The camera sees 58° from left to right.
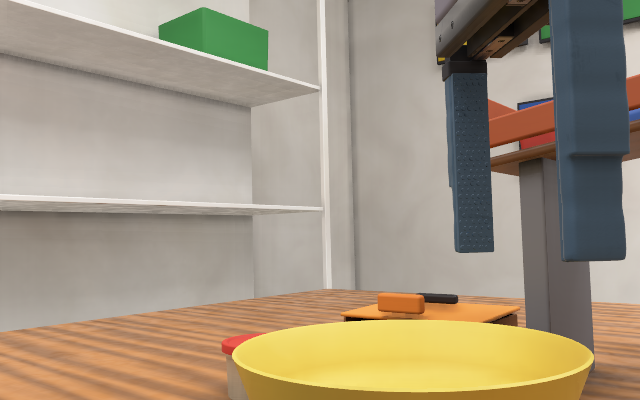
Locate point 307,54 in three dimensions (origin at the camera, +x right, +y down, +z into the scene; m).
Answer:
(-0.061, -0.714, 2.808)

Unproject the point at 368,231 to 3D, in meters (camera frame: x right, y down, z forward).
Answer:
(0.251, 0.163, 2.956)

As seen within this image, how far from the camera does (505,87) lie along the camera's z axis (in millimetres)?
2518

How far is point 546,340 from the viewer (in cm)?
46.7

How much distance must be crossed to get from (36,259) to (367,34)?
6.579 ft

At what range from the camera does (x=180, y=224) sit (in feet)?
6.807

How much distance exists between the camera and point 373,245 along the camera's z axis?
2933mm

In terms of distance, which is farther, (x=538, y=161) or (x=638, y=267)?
(x=638, y=267)

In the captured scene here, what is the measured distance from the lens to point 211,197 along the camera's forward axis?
2.193 m

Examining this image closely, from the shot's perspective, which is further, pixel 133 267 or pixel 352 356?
pixel 133 267

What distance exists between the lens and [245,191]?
2.332 meters

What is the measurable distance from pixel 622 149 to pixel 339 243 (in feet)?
8.822

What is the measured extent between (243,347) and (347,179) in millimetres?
2568

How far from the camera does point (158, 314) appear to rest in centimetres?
124.6

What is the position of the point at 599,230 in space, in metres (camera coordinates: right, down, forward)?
(0.116, 0.013, 0.237)

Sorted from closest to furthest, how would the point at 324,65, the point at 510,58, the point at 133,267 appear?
the point at 133,267 < the point at 324,65 < the point at 510,58

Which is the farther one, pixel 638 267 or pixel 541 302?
pixel 638 267

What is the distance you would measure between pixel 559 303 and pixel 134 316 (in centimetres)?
92.1

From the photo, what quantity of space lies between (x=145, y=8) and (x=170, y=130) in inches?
17.05

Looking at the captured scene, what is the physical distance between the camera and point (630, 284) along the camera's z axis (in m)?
2.178

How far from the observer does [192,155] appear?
2.135 metres

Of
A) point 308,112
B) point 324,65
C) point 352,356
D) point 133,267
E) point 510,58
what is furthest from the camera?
point 308,112

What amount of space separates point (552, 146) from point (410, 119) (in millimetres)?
2320
